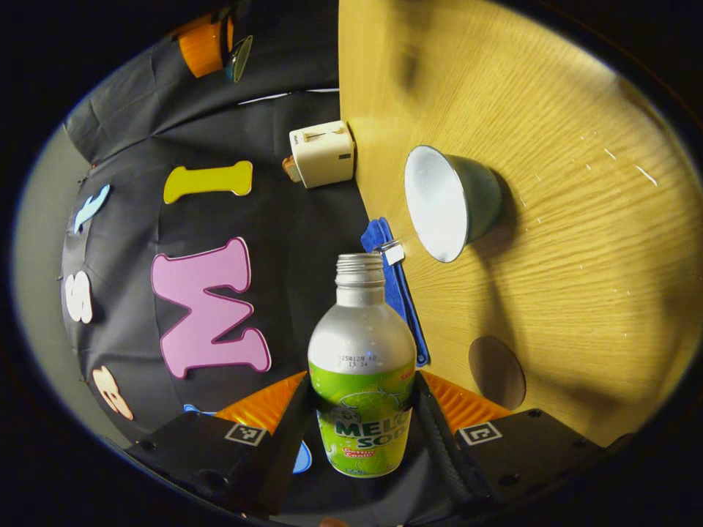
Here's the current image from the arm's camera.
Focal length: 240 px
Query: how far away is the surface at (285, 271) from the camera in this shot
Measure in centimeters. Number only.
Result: 45.4
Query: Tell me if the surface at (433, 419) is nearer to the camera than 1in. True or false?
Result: false
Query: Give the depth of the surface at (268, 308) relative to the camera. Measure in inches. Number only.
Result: 16.3
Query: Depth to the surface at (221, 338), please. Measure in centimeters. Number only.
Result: 36.9
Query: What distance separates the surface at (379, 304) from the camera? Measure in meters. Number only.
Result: 0.115
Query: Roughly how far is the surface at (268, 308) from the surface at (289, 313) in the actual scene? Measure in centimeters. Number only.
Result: 4.2
